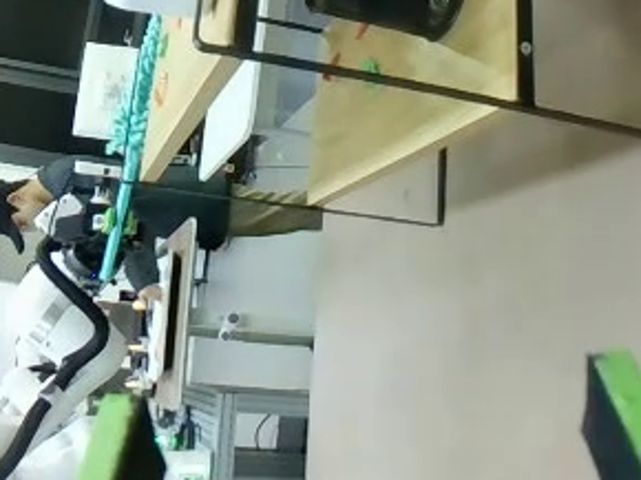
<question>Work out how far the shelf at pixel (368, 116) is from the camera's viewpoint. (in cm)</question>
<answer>About 70.0 cm.</answer>
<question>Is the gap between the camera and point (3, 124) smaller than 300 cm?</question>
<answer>No.</answer>
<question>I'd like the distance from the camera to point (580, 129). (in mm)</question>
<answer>About 660 mm.</answer>
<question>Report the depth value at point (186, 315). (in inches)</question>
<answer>About 91.5 in.</answer>
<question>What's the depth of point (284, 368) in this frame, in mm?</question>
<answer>About 3363 mm.</answer>
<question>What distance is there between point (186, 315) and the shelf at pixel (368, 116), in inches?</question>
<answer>About 67.5 in.</answer>
